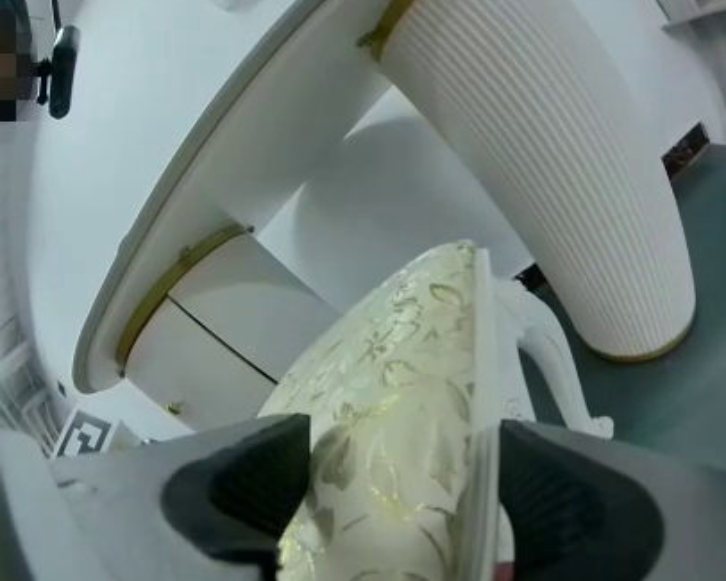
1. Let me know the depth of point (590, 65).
191 millimetres.
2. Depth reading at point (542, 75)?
212 millimetres.
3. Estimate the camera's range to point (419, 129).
499 millimetres.
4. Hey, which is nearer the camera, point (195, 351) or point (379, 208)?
Point (195, 351).
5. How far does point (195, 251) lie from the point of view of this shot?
436 millimetres.
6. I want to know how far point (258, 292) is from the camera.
490 millimetres.
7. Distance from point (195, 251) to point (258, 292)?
131 millimetres.
